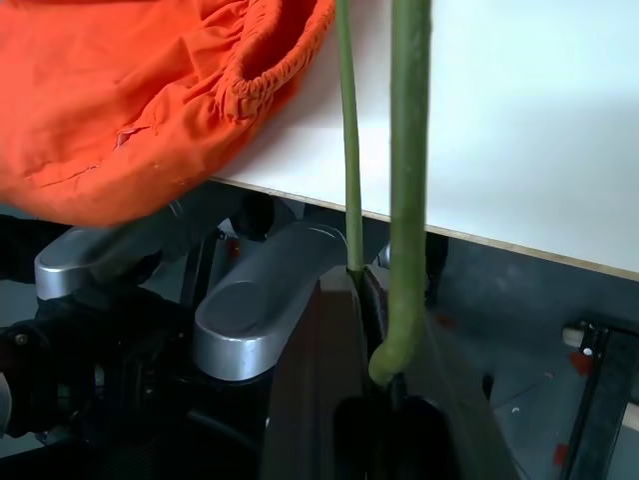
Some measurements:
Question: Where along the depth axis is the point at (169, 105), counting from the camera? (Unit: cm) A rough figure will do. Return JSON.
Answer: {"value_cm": 18}

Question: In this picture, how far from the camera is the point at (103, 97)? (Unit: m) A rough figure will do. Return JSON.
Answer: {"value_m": 0.20}

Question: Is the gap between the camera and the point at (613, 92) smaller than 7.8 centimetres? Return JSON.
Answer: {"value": false}

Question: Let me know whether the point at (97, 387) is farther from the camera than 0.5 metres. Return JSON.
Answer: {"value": false}

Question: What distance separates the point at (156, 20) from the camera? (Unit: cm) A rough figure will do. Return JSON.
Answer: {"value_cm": 20}

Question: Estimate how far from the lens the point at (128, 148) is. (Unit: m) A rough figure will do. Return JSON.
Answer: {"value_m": 0.19}

